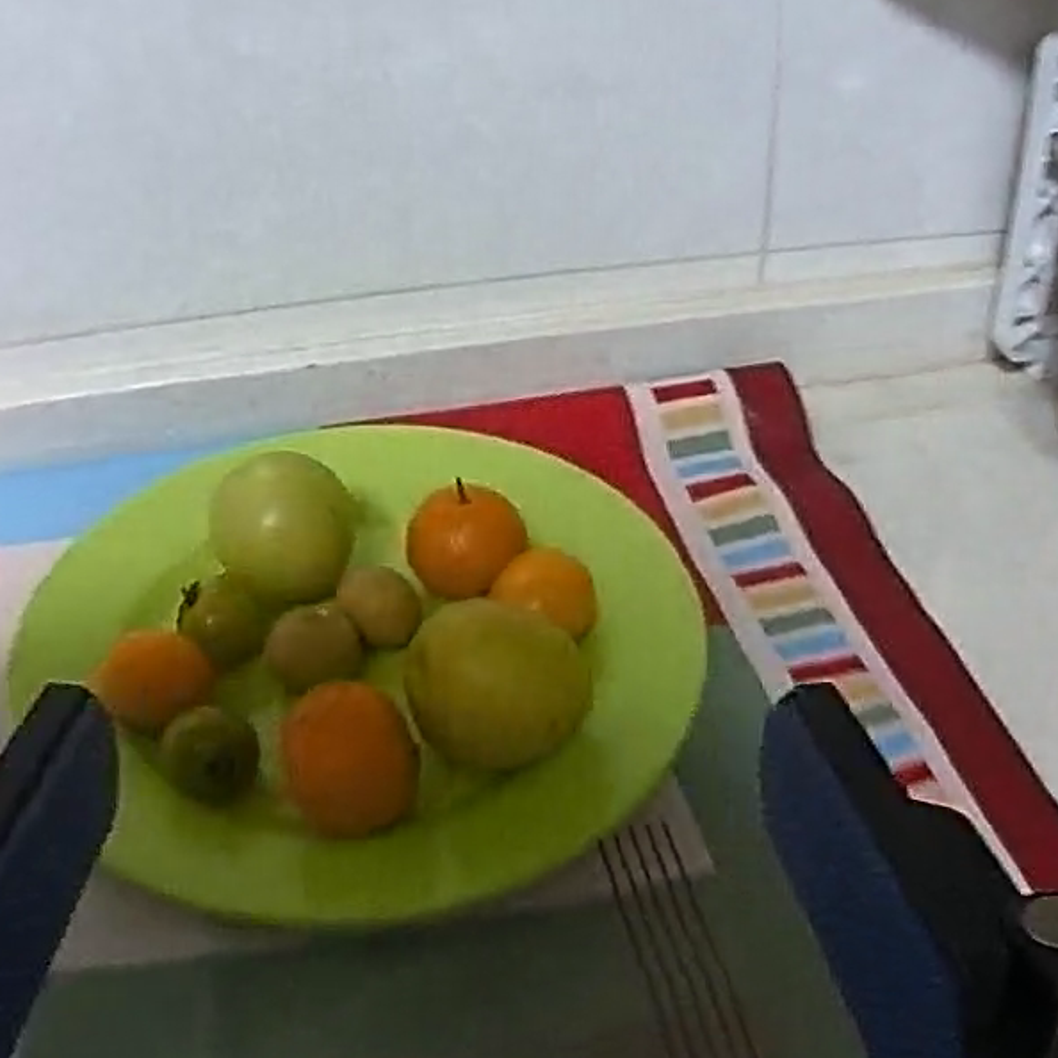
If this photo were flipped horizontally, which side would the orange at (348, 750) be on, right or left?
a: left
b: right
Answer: b
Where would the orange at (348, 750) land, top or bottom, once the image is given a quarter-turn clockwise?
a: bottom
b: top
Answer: b
